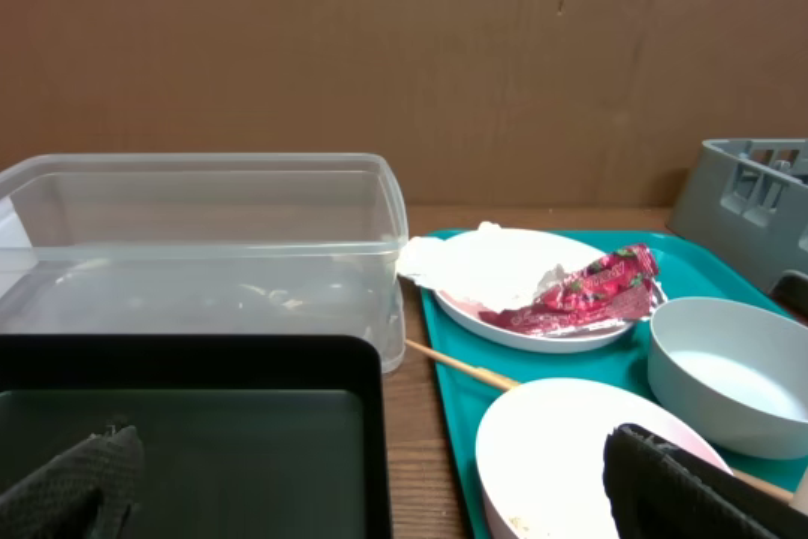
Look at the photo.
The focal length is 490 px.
Q: If this photo were rotated 180 degrees, which side would the crinkled red wrapper be on, left or right?
A: left
Q: Scanning the image from right to left, would you reach the crinkled red wrapper before or after the gripper?
A: before
